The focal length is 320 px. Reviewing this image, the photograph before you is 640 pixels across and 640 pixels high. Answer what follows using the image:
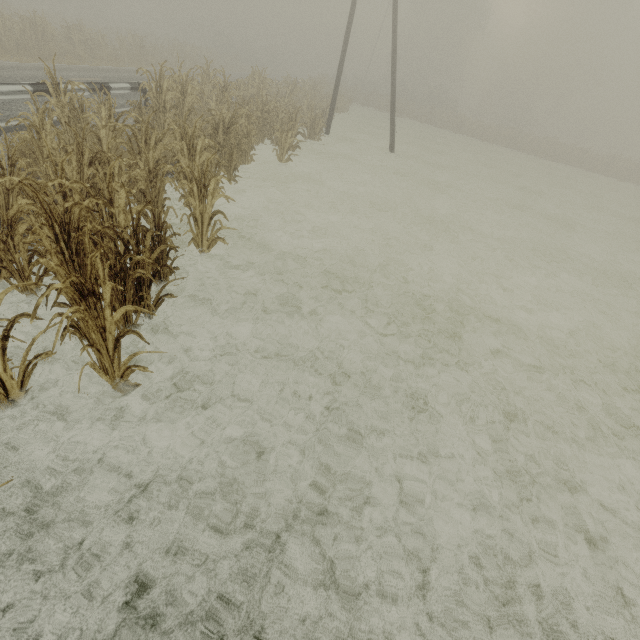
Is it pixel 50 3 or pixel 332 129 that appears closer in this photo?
pixel 332 129

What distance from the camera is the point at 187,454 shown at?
3262 millimetres

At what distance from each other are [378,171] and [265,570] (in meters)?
15.8

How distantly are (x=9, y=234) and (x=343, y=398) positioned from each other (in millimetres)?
4430

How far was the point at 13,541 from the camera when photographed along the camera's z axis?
247cm

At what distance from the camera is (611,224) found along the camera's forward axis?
16.3 meters

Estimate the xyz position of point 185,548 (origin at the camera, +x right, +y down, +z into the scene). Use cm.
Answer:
(-112, 191, 267)

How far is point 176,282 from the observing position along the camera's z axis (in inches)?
212

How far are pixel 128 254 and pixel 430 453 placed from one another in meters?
4.17

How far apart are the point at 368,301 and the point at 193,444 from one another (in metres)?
4.03

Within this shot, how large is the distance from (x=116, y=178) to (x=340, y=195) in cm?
737

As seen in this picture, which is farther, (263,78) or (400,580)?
(263,78)

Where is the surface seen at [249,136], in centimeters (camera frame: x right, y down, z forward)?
(-218, -566, 988)

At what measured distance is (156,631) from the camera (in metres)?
2.27

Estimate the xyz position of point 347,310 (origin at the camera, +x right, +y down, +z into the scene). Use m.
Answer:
(0.50, -0.17, 5.84)

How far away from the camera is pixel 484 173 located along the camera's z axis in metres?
20.8

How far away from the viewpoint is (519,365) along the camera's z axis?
5684 millimetres

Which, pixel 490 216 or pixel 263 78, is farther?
pixel 263 78

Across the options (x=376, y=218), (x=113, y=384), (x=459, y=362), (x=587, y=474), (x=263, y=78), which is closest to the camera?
(x=113, y=384)

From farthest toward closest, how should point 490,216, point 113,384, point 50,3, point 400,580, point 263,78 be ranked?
point 50,3 → point 263,78 → point 490,216 → point 113,384 → point 400,580

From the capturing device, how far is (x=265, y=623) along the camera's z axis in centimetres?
243

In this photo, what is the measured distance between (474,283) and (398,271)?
2028 millimetres

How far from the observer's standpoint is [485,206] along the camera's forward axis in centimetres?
1419
